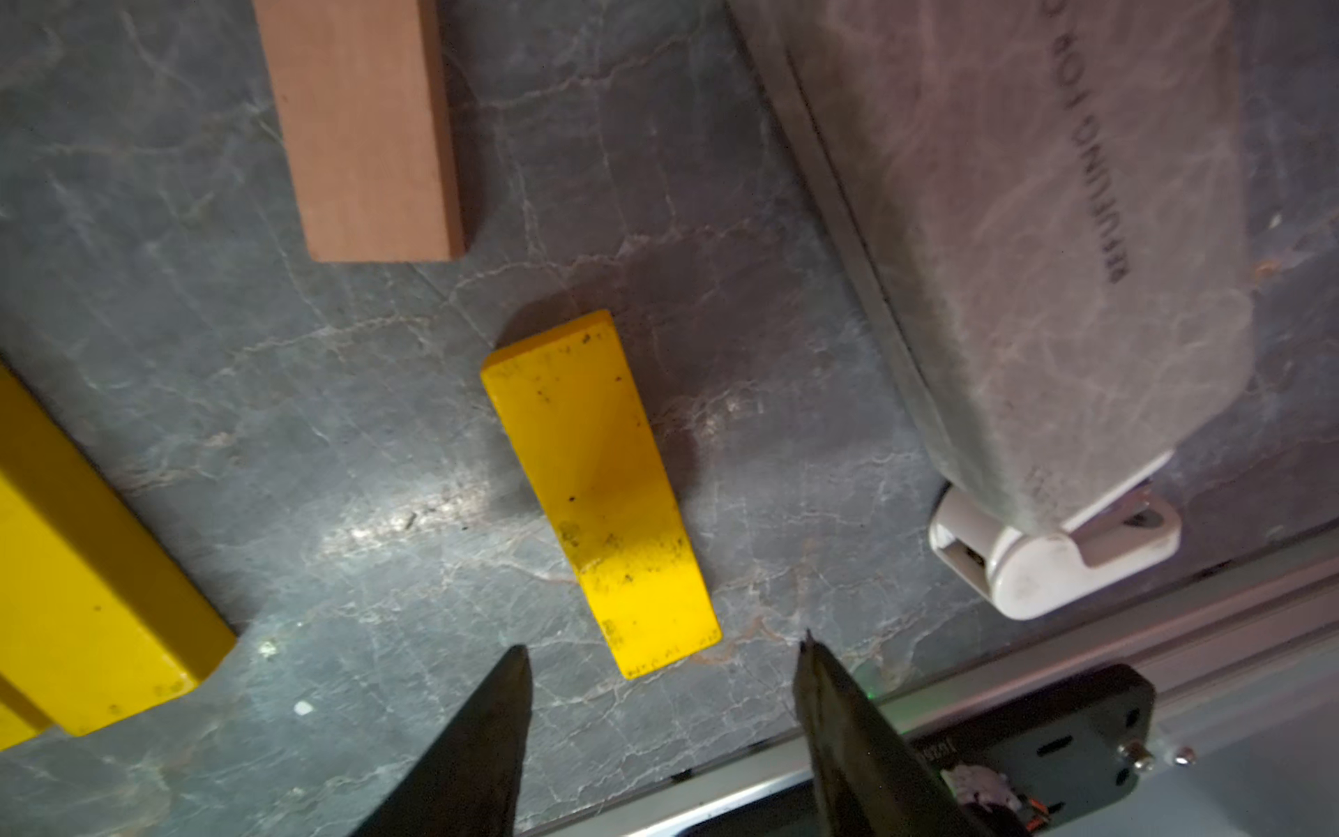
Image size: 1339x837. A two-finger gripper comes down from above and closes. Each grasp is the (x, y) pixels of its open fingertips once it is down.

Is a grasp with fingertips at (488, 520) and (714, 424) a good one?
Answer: Yes

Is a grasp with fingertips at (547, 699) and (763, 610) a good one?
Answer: No

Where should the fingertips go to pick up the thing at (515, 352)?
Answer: [[520, 539], [706, 461]]

